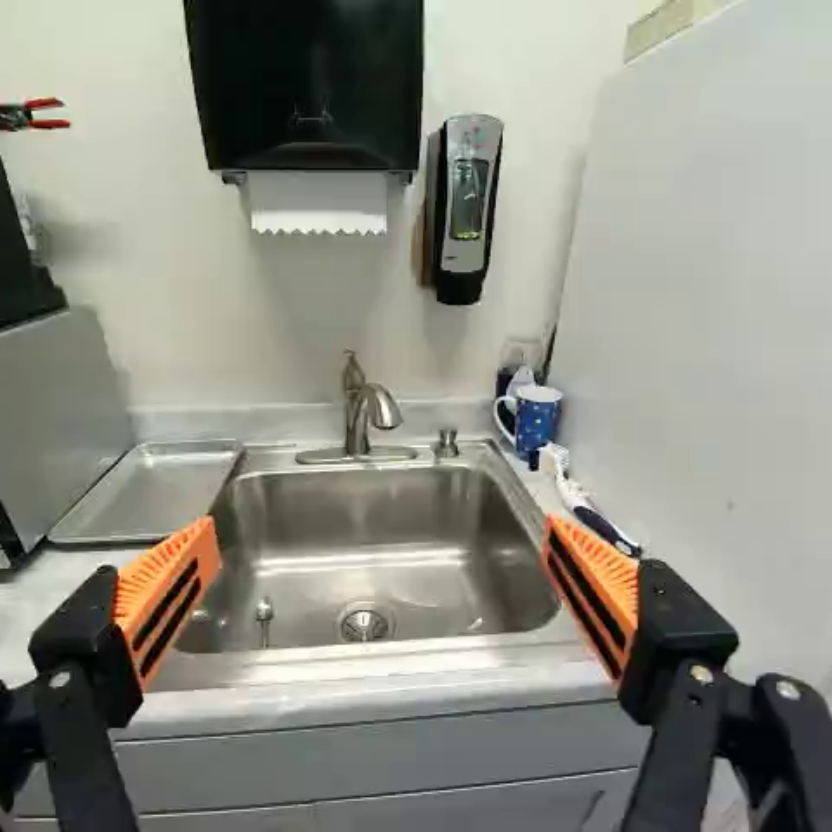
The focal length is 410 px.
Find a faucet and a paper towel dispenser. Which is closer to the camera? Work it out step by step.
Faucet: pixel (370, 403), depth ≈ 67.7 cm
Paper towel dispenser: pixel (309, 85), depth ≈ 51.8 cm
Compare the depths: 51.8 < 67.7
Closer: paper towel dispenser
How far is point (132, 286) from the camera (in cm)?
81.7
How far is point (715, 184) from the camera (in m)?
0.466
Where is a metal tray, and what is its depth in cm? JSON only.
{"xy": [165, 484], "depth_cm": 80.4}
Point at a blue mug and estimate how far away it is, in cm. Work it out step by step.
Pixel: (536, 403)
Endpoints: (515, 391), (550, 439)
Size in pixels = √((550 − 515)² + (439 − 391)²) = 59 px
Real size ≈ 11.8 cm
Depth = focal length × real size / size in pixels = 410 × 11.8 / 59 = 82.0 cm
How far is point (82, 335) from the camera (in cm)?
72.3
